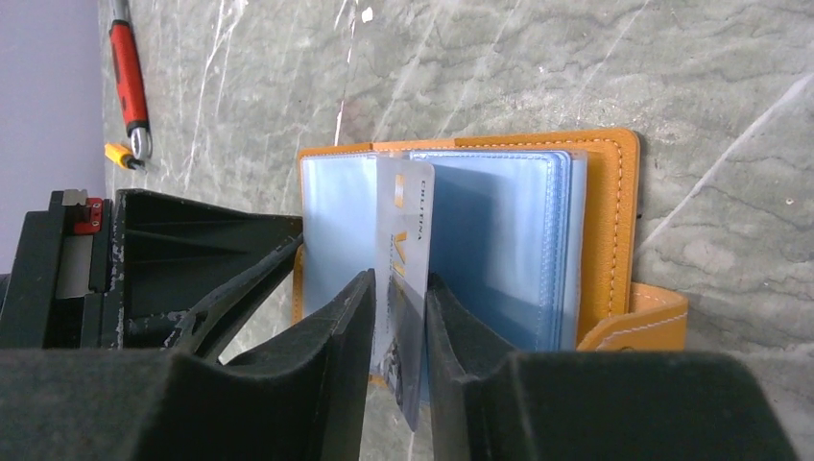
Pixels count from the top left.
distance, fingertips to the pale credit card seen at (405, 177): 4cm
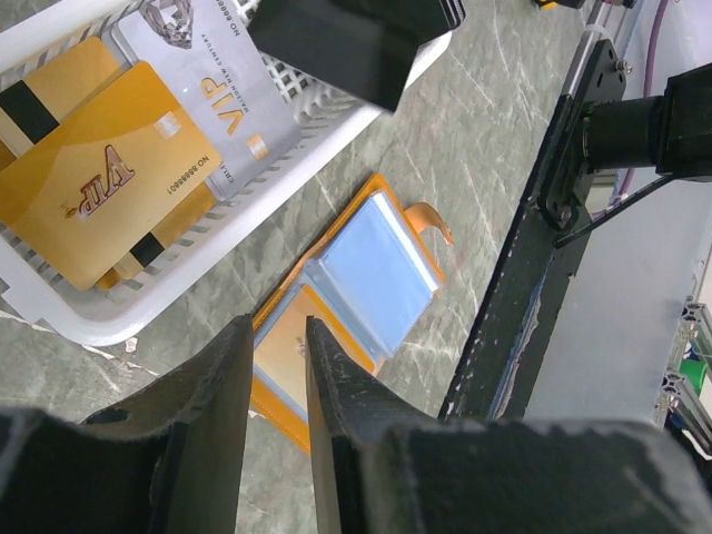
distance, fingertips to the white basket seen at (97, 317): 8cm
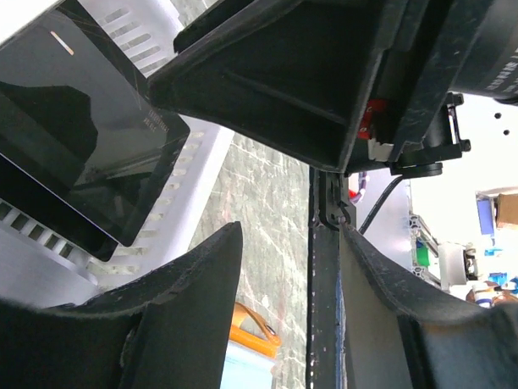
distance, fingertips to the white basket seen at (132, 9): 14cm
